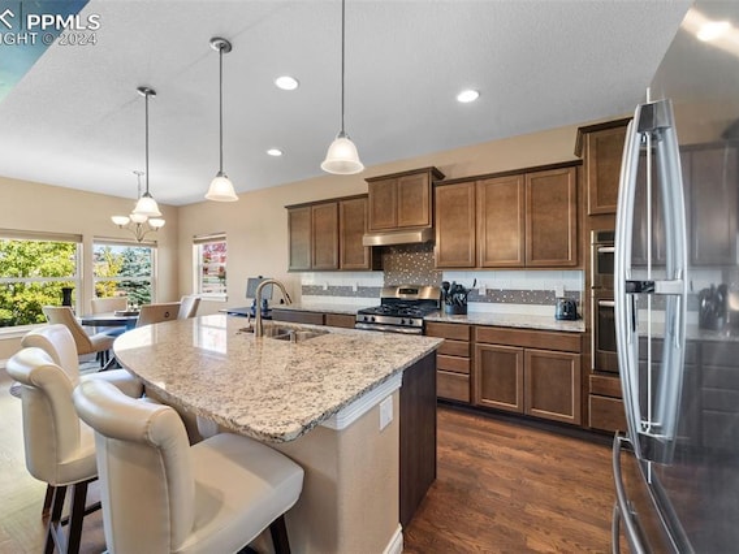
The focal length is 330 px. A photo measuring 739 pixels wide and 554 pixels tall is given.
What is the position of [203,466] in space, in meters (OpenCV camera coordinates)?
(-0.56, 0.64, 1.10)

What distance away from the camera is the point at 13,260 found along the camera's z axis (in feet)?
14.9

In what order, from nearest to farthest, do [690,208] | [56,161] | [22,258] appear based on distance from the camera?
1. [690,208]
2. [56,161]
3. [22,258]

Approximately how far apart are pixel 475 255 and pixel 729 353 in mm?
2927

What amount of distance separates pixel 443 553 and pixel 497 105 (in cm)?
315

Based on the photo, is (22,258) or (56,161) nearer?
(56,161)

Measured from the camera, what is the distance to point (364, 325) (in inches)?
146

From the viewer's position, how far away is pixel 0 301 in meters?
4.47

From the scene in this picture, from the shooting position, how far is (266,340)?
1.96 m

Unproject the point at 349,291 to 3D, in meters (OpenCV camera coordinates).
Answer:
(-0.30, 0.21, 4.73)

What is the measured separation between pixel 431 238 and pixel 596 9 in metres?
2.21

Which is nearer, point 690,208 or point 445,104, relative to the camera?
point 690,208

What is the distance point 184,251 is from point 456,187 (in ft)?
18.1

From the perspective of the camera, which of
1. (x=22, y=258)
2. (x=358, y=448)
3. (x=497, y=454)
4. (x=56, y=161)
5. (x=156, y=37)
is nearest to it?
(x=358, y=448)

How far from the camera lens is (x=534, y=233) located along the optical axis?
3.18m

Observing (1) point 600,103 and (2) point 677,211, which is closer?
(2) point 677,211

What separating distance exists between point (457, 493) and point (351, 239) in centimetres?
298

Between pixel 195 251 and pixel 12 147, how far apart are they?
312 cm

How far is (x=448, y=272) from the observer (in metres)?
3.91

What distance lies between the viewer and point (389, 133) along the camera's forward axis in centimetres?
343

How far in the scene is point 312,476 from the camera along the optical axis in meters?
1.20

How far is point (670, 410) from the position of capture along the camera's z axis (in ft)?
2.67

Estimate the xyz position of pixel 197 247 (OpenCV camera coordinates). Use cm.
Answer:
(-341, -58, 641)
